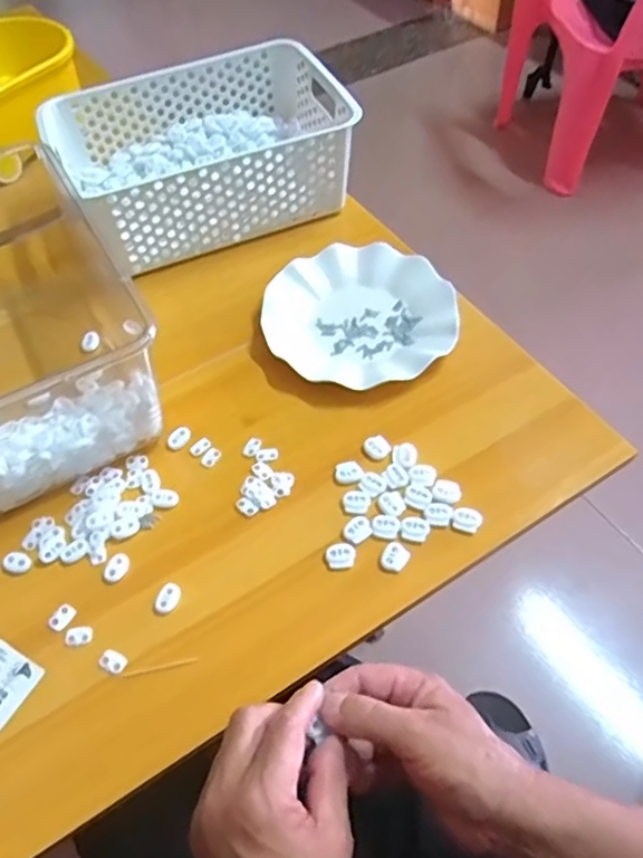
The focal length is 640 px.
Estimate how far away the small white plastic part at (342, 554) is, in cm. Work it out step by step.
Endpoints: (324, 556), (356, 556)
Real size: about 2.5 cm
Size in the image = 356 - 324 = 32 px
Depth = focal length * real size / size in the image = 640 * 2.5 / 32 = 50.0 cm
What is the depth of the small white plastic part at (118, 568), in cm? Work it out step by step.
Endpoints: (116, 553), (116, 582)
Real size: about 2.3 cm
Size in the image = 582 - 553 = 29 px
Depth = focal length * real size / size in the image = 640 * 2.3 / 29 = 50.8 cm
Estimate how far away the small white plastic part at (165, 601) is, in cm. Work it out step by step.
Endpoints: (175, 583), (159, 615)
Real size: about 2.7 cm
Size in the image = sqrt((175 - 159)^2 + (615 - 583)^2) = 36 px
Depth = focal length * real size / size in the image = 640 * 2.7 / 36 = 48.0 cm
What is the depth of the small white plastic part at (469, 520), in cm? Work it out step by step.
Endpoints: (450, 520), (483, 520)
Real size: about 2.6 cm
Size in the image = 483 - 450 = 33 px
Depth = focal length * real size / size in the image = 640 * 2.6 / 33 = 50.4 cm
